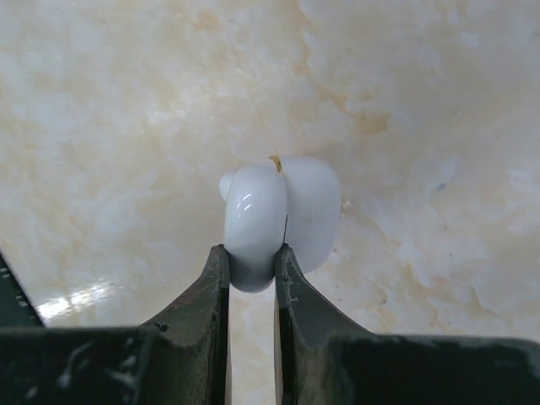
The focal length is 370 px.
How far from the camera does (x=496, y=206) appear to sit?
8.87 inches

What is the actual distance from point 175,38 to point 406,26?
0.133 m

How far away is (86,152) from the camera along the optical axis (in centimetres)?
24.5

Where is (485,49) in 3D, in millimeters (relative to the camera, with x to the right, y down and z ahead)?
(119, -84, 205)

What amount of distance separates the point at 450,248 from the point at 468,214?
0.078 feet

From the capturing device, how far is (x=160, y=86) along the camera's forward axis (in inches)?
9.01

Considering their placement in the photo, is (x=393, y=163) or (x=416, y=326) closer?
(x=393, y=163)

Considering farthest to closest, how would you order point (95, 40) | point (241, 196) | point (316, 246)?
point (95, 40) > point (316, 246) > point (241, 196)

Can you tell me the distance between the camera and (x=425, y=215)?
231 millimetres

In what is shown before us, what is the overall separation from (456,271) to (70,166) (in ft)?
0.866

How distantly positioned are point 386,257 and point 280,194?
0.135m

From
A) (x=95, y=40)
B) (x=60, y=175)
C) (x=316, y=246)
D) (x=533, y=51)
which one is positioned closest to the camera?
(x=316, y=246)

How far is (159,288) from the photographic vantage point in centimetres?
26.5

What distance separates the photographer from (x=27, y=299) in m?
0.281

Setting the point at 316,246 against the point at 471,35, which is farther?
the point at 471,35

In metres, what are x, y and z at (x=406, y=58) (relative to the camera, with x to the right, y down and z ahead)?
(0.077, -0.081, 0.210)

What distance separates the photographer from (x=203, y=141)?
0.235 metres

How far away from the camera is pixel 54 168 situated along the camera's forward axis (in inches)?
9.85

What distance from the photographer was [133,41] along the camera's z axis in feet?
0.734

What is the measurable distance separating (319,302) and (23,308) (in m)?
0.281

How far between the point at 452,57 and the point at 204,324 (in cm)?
20.4

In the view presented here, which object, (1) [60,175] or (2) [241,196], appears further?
(1) [60,175]

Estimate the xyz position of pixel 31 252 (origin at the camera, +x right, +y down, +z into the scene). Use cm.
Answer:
(-17.5, 3.7, 26.9)
